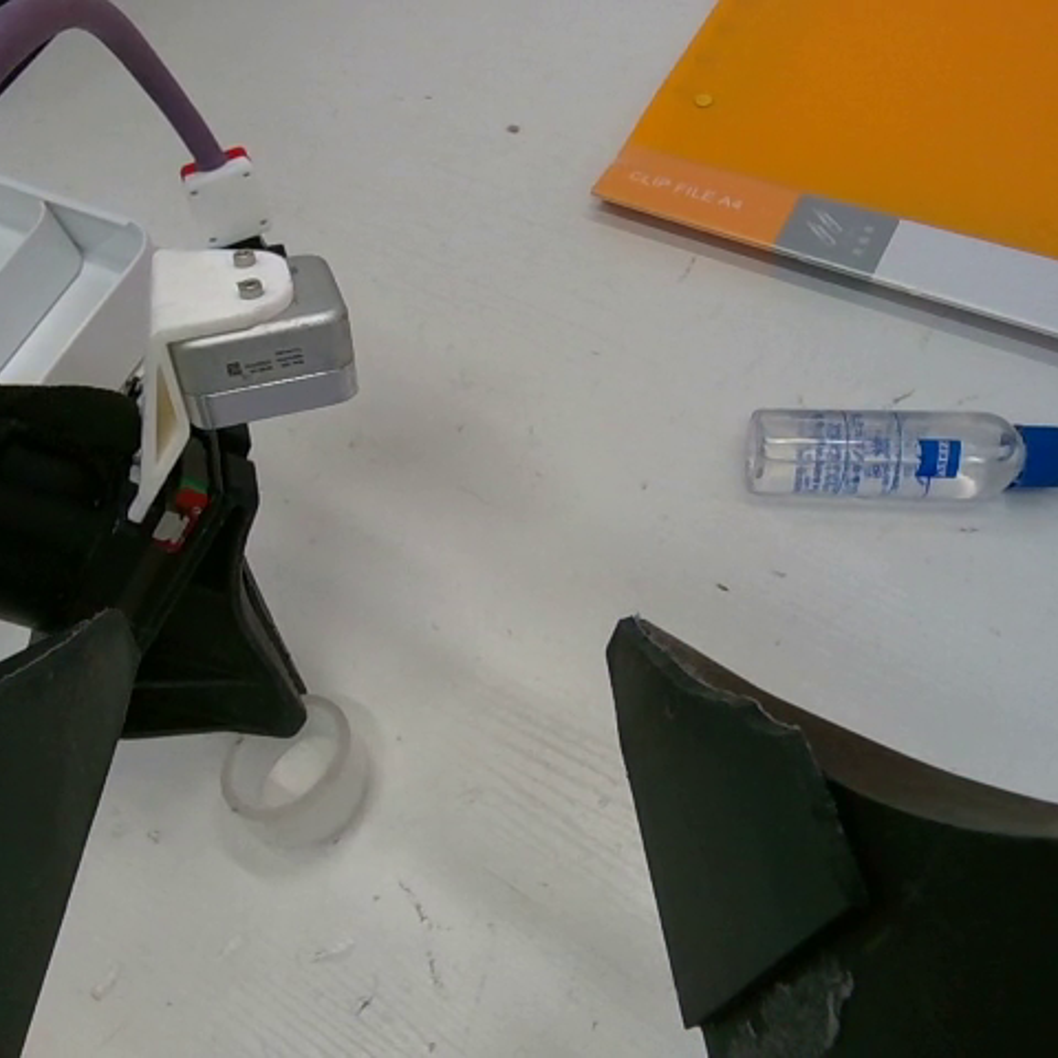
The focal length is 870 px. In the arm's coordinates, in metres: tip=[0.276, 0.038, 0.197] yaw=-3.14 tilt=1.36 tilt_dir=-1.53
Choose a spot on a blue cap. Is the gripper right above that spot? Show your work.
Blue cap: pixel (1050, 463)
Spot straight below the gripper: (473, 814)
Error right in the picture ≈ 0.208 m
Error up in the picture ≈ 0.110 m
Picture right, in the arm's axes = (cos(yaw), sin(yaw)) = (cos(-3.14), sin(-3.14)) = (-1.000, -0.002)
Picture up, in the arm's axes = (-sin(yaw), cos(yaw)) = (0.002, -1.000)
Move = error right · picture right + error up · picture up = 0.208 · (-1.000, -0.002) + 0.110 · (0.002, -1.000) = (-0.208, -0.110) m
Goal = tip + move = (0.276, 0.038) + (-0.208, -0.110) = (0.068, -0.072) m
Distance to move = √((-0.208)² + (-0.110)²) = 0.235 m
Lined up (within 0.02 m)? 0.235 ≥ 0.02, so no
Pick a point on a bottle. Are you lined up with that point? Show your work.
Bottle: pixel (805, 452)
Spot straight below the gripper: (473, 814)
Error right in the picture ≈ 0.128 m
Error up in the picture ≈ 0.121 m
Picture right, in the arm's axes = (cos(yaw), sin(yaw)) = (cos(-3.14), sin(-3.14)) = (-1.000, -0.002)
Picture up, in the arm's axes = (-sin(yaw), cos(yaw)) = (0.002, -1.000)
Move = error right · picture right + error up · picture up = 0.128 · (-1.000, -0.002) + 0.121 · (0.002, -1.000) = (-0.128, -0.121) m
Goal = tip + move = (0.276, 0.038) + (-0.128, -0.121) = (0.148, -0.083) m
Distance to move = √((-0.128)² + (-0.121)²) = 0.176 m
Lined up (within 0.02 m)? 0.176 ≥ 0.02, so no
